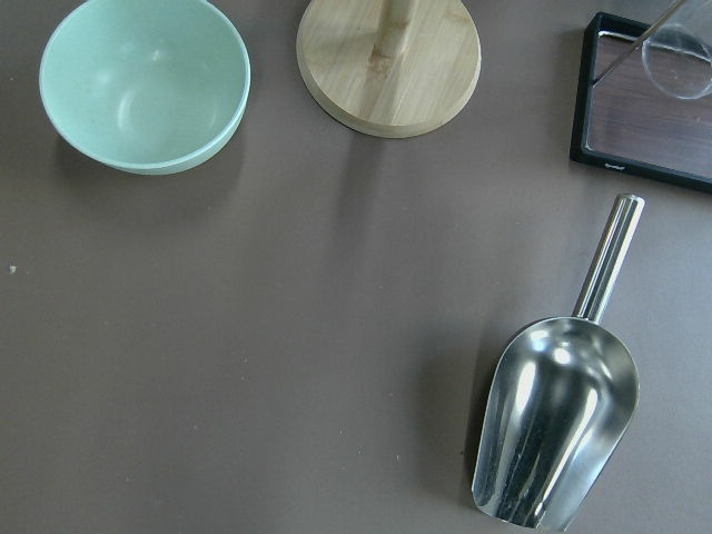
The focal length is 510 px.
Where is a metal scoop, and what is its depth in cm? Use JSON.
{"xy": [562, 401], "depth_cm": 35.9}
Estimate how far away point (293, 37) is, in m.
0.42
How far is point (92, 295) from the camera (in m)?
0.36
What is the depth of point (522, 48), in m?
0.44
